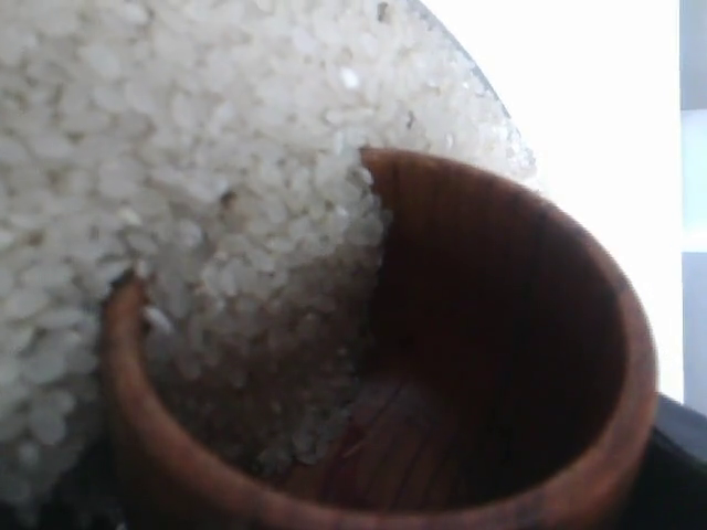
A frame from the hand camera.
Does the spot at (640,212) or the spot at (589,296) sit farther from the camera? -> The spot at (640,212).
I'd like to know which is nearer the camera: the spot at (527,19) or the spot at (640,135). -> The spot at (527,19).
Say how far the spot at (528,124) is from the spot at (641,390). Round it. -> 13 cm.
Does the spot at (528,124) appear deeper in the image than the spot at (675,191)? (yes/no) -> No.
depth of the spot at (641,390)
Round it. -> 7 cm.
